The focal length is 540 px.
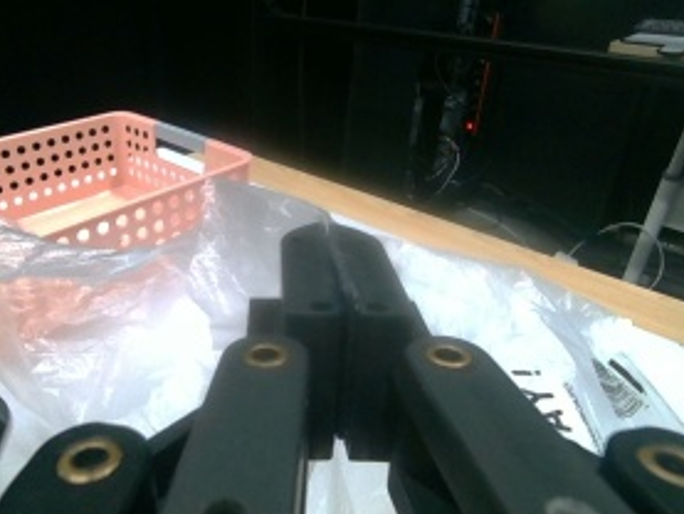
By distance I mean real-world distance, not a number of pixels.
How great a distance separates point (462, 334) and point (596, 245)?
155.6 cm

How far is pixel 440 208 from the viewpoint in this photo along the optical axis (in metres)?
1.954

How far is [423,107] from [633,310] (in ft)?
5.160

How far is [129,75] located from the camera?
3.979ft

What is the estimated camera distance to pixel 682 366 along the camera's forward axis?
1.216 ft

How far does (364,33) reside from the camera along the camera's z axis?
3.896ft

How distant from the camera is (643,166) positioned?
156.1 cm

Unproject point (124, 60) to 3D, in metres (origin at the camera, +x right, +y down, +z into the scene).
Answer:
(-0.502, -0.454, 1.188)

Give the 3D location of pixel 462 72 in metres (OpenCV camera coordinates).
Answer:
(0.422, -0.652, 1.952)

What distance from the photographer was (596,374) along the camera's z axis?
319 mm

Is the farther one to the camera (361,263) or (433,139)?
(433,139)

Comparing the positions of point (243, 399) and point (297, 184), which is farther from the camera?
point (297, 184)

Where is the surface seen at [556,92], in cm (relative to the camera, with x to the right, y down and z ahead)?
(65.7, -50.8, 173.1)

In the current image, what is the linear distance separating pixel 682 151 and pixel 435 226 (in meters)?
1.179

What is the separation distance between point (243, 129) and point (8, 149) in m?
1.067

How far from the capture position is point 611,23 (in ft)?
5.618

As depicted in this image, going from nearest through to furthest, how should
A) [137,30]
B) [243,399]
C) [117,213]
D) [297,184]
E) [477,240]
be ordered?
[243,399] → [117,213] → [477,240] → [297,184] → [137,30]

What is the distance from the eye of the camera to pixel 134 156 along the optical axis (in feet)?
1.783

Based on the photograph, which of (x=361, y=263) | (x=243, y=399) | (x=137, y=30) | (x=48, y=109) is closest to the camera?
(x=243, y=399)

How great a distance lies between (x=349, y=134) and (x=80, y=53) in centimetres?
73.8

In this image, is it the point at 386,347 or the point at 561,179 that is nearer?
the point at 386,347

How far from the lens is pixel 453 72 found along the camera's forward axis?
196.0 centimetres

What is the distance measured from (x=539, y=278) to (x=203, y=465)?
0.354 meters
